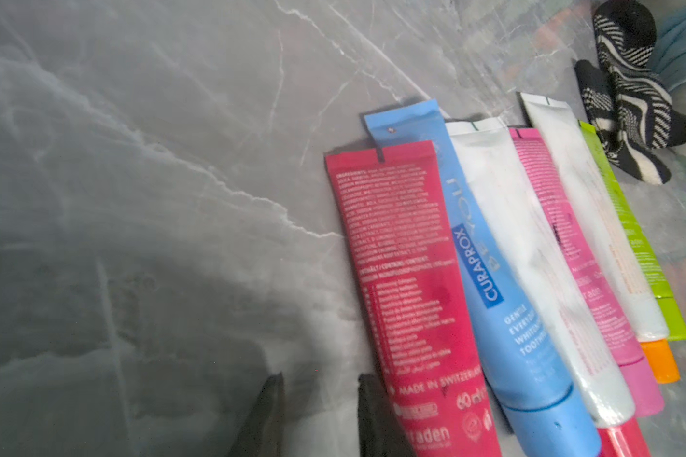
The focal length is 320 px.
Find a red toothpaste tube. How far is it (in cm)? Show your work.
Pixel: (388, 186)
Edge pixels: (372, 335), (468, 314)
Span in pixels = sqrt((468 - 372)**2 + (335 - 314)**2) = 98 px
True span ~ 3.4 cm
Depth = focal length * true span / span in pixels = 320 * 3.4 / 98 = 11.1 cm
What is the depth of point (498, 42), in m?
0.223
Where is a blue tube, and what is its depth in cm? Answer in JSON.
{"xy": [526, 373], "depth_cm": 12.2}
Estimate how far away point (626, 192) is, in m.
0.274
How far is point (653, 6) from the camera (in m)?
0.358
